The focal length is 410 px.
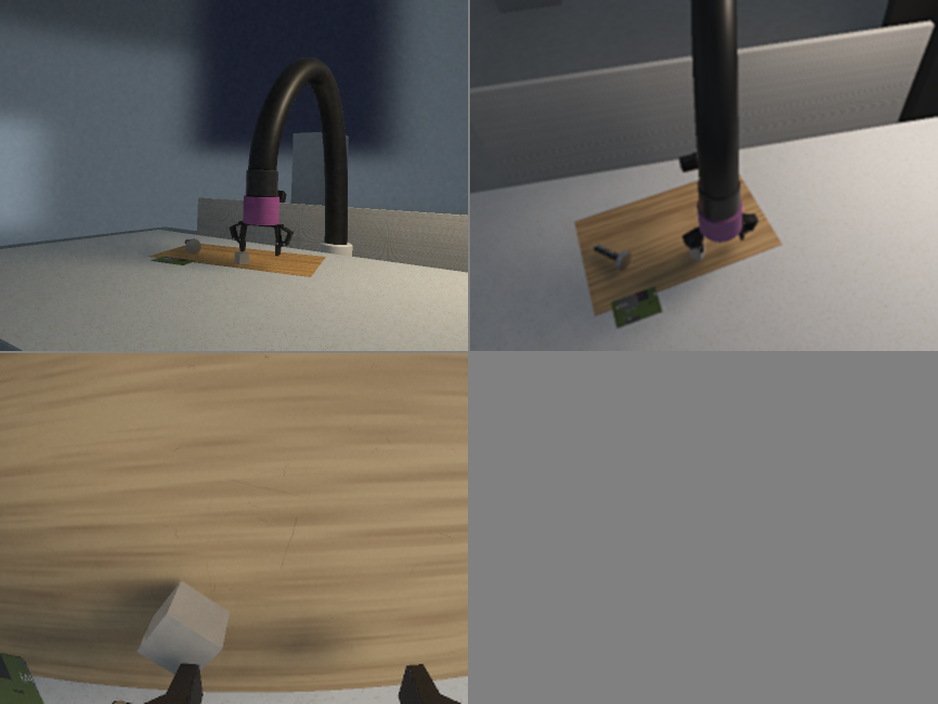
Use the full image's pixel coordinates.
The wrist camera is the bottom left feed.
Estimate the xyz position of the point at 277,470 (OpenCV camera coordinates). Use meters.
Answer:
(0.015, -0.020, 0.142)

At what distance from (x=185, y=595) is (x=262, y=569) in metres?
0.032

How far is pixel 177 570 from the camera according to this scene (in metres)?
0.162

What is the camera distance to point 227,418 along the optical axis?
137 mm

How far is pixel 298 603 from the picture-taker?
0.532 feet

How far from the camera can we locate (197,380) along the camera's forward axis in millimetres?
133

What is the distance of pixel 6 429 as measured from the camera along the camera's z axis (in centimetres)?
14.7

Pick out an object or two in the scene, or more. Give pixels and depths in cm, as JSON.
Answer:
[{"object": "block", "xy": [185, 631], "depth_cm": 14.4}]

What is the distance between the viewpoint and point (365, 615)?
6.36 inches

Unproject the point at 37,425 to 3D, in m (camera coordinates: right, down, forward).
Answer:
(-0.078, -0.039, 0.145)

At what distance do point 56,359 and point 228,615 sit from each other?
0.398ft

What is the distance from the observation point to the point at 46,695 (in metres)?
0.207

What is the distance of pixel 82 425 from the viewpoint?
0.471ft
